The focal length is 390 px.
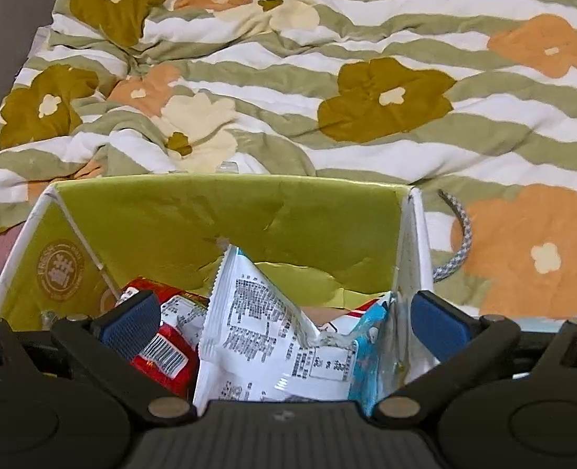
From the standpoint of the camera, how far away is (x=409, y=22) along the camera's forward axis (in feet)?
2.440

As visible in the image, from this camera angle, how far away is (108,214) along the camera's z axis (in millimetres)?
254

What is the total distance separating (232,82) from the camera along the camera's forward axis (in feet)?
2.476

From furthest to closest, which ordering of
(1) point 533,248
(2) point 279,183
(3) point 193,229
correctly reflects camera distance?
(1) point 533,248 > (3) point 193,229 > (2) point 279,183

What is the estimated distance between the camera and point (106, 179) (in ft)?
0.773

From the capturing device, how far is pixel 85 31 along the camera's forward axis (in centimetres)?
85.4

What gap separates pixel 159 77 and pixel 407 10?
59.7 centimetres

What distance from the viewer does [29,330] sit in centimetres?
22.4

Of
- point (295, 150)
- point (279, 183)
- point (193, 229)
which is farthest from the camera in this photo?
point (295, 150)

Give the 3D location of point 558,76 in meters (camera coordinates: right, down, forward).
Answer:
(0.530, -0.294, 0.581)

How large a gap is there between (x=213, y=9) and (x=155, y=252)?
2.694 feet

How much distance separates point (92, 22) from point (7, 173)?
1.642 feet

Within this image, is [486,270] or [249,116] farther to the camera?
[249,116]

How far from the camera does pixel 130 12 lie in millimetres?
812

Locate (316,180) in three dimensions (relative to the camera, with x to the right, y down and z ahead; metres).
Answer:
(0.015, -0.028, 0.205)

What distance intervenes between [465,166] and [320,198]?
0.422 metres

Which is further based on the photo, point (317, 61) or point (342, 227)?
point (317, 61)

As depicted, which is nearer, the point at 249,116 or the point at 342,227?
the point at 342,227

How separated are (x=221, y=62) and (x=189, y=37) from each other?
0.416 feet

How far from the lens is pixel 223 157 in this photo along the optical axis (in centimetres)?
64.3

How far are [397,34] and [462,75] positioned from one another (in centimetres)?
19.3

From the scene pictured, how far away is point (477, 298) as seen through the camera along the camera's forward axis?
0.442 metres

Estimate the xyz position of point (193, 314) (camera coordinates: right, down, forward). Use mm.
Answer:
(-62, 54, 251)
